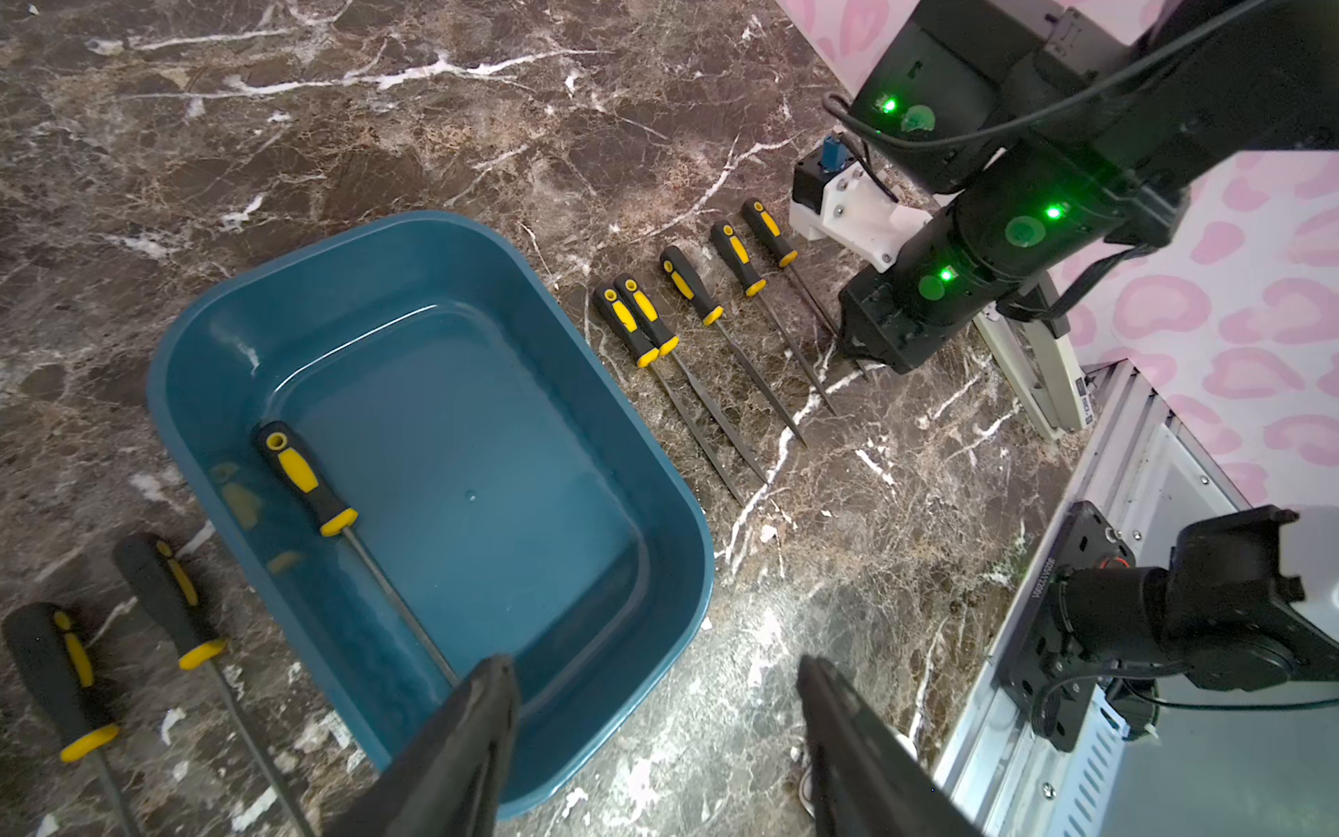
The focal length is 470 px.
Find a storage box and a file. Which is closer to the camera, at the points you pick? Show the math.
Storage box: at (210, 341), depth: about 20.5 cm
File: at (309, 474), depth: about 23.4 cm
Comparison: 20.5 < 23.4
Closer to the camera: storage box
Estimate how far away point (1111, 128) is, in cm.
17.5
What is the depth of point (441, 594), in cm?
24.9
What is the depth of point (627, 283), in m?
0.331
